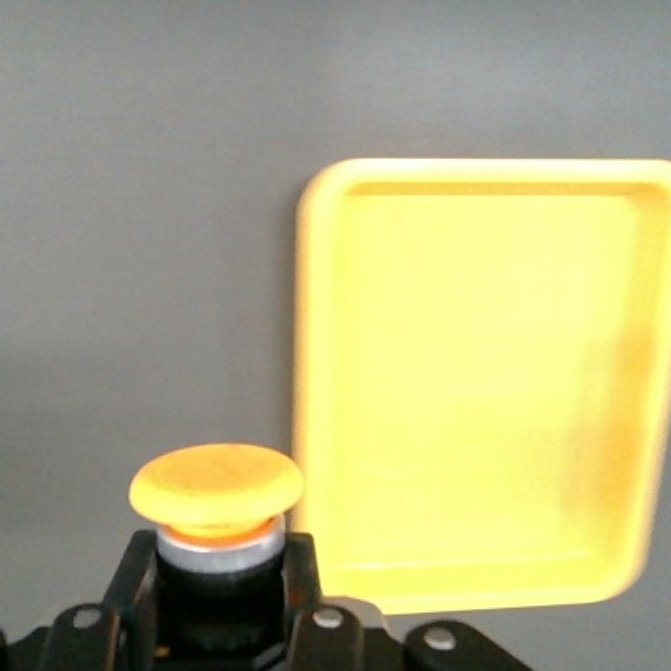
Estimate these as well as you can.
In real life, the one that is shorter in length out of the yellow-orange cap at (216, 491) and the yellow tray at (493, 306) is the yellow-orange cap.
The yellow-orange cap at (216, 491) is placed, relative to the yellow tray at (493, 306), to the left in this shot.
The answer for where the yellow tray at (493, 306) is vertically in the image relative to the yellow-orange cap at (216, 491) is up.
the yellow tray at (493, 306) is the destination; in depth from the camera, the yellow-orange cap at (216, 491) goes farther
